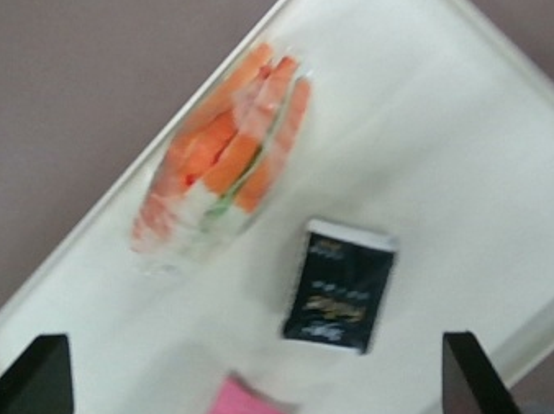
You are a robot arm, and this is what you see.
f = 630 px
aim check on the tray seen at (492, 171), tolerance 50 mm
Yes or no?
No.

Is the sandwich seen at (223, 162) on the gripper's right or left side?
left

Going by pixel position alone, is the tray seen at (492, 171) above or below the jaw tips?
Above.

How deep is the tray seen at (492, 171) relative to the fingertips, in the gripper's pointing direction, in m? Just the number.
0.22

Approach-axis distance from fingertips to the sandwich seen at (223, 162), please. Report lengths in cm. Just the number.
13

